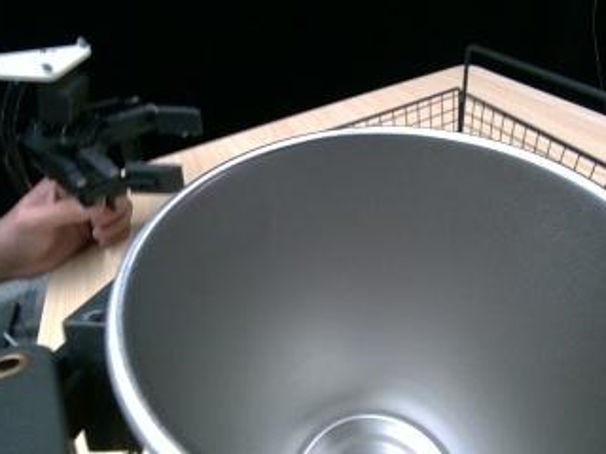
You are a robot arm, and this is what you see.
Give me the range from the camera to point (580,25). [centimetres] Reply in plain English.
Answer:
The depth is 124.3 cm.
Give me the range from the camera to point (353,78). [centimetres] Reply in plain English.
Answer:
The depth is 107.4 cm.
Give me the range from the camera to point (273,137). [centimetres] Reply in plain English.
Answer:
The depth is 54.2 cm.
